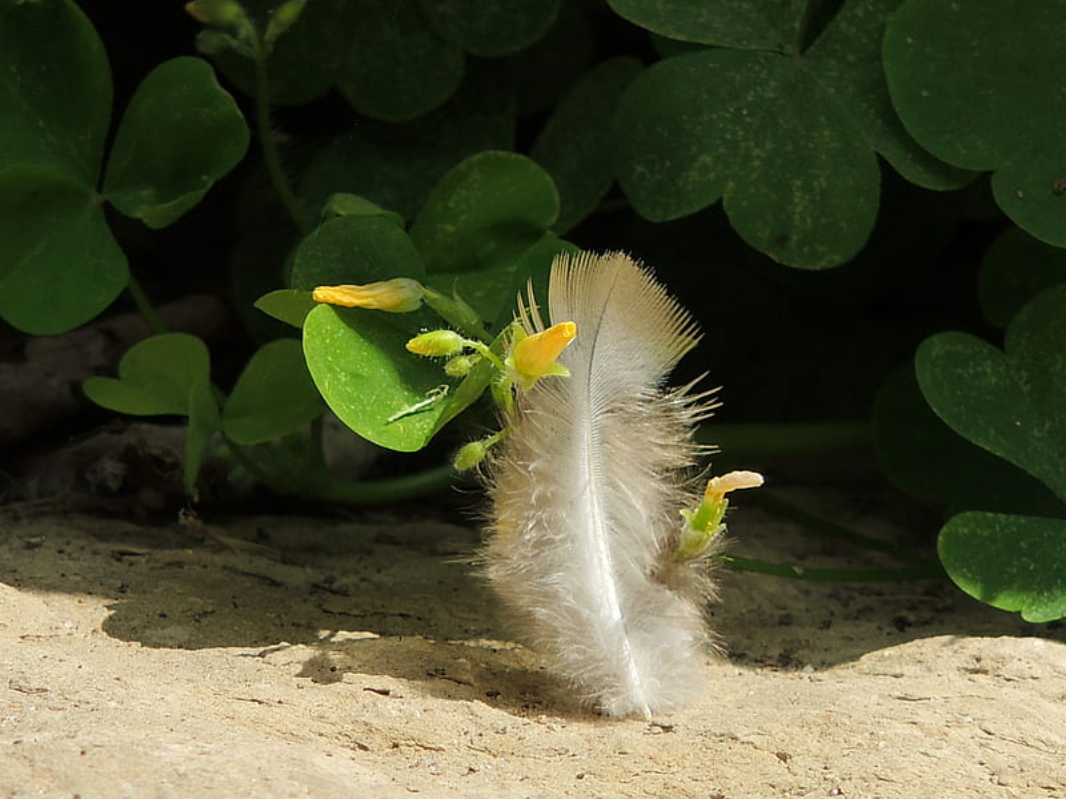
1. For a two-finger grasp, how wide is the hairy stem located at column 272, row 147?
about 0.2 cm
2. Tell me the width of the white feather in the real world.
about 2.1 cm
3. Along whichever side is longest, how long is the heart-shaped leaf located at column 369, row 336?
about 2.5 cm
4. How long is it, the white feather?
about 4.8 cm
5. At what distance from the camera does the hairy stem located at column 272, row 147 appear?
about 22.0 cm
6. Give the depth of the thin stem located at column 345, row 486 relative to the camera.
about 22.6 cm
